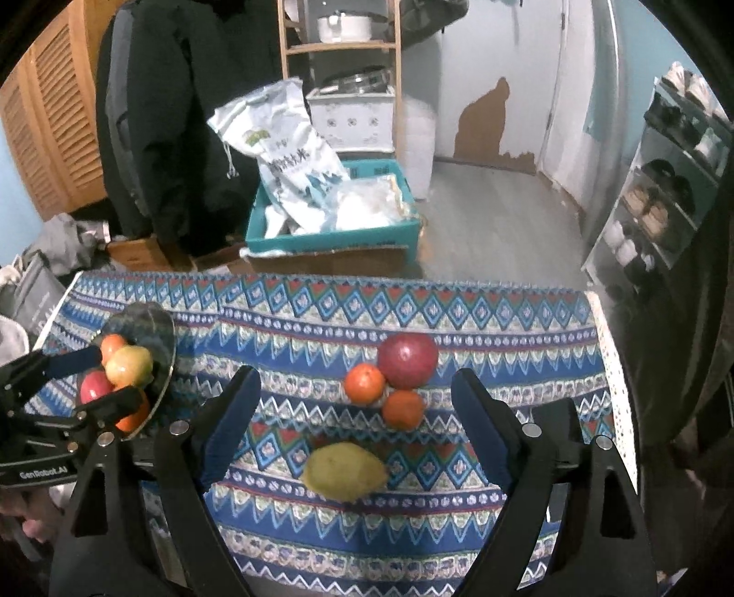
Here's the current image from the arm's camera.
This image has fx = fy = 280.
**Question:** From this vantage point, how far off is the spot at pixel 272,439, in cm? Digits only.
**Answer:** 28.4

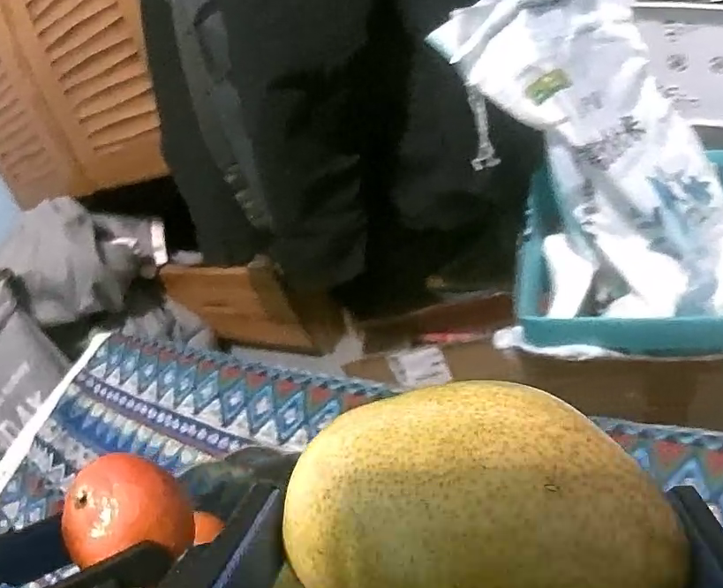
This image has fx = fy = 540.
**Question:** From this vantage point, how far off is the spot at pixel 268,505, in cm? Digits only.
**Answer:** 10.3

